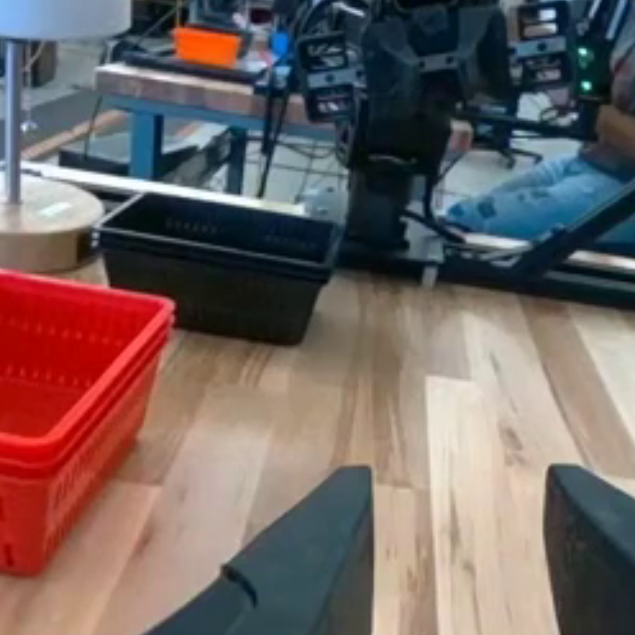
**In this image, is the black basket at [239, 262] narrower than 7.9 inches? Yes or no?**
yes

